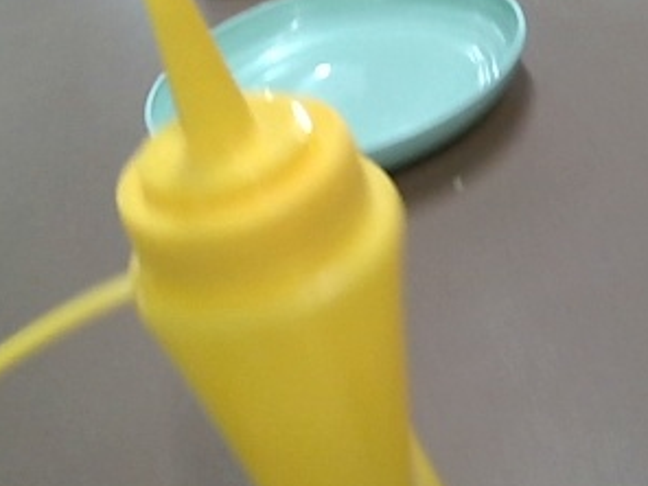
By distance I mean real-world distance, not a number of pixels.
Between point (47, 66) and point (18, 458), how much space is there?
359mm

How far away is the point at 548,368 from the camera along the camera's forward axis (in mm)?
271

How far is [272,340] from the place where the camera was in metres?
0.125

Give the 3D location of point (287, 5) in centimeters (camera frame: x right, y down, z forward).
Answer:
(-2.1, -14.3, 51.6)

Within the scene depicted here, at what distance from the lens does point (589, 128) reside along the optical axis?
37.1cm

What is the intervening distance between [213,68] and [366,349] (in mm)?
49

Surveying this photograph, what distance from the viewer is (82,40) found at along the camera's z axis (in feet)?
2.038

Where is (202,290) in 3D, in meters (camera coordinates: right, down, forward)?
(-0.017, 0.007, 0.123)

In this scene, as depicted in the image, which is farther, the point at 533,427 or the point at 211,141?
the point at 533,427

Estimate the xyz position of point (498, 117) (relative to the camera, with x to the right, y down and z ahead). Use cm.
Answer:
(8.4, -6.0, 39.9)

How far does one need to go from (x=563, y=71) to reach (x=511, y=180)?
95mm

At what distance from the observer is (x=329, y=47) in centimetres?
48.9

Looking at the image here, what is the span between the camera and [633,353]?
26.6 cm

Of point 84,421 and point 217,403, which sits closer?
point 217,403

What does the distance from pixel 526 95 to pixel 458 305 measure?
0.147 metres

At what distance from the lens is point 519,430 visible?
0.839ft

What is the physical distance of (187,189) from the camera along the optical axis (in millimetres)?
120

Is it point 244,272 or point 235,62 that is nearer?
point 244,272

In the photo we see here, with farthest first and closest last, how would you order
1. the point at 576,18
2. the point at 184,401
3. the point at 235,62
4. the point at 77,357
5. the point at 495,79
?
the point at 235,62 → the point at 576,18 → the point at 495,79 → the point at 77,357 → the point at 184,401

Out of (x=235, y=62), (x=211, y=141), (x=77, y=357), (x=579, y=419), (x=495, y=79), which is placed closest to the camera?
(x=211, y=141)

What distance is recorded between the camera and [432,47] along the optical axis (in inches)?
17.88

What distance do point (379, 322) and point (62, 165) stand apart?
37.9cm

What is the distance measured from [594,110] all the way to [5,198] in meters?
0.305
